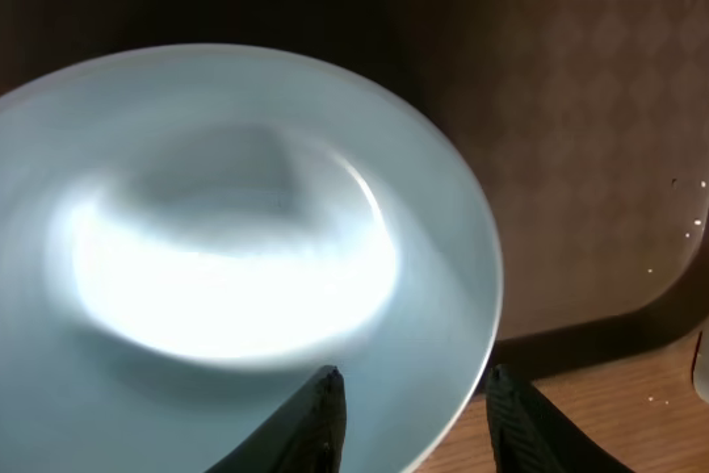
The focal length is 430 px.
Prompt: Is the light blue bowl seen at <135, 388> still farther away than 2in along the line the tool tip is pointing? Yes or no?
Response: no

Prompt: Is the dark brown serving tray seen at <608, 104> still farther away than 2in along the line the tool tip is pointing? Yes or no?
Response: yes

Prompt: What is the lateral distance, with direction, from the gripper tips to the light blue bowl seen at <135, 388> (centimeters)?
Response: 7.8cm to the left

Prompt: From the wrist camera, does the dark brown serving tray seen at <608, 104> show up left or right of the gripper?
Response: right

